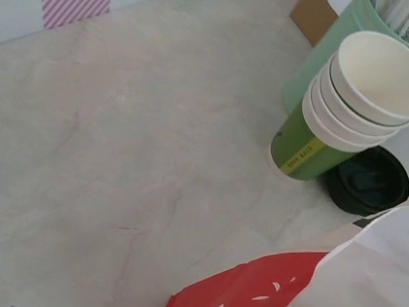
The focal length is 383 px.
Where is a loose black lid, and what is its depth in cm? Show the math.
Location: (368, 180)
Opposite edges: (335, 203), (402, 165)
Apparent span = √((402 - 335)² + (203 - 165)²) = 77 px
Actual span ≈ 9.1 cm
Depth = focal length × actual span / apparent span = 383 × 9.1 / 77 = 45.3 cm
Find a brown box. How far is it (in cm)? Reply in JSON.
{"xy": [312, 10], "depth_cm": 52.2}
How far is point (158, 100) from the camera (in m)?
0.44
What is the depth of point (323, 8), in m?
0.51
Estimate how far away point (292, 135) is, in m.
0.38
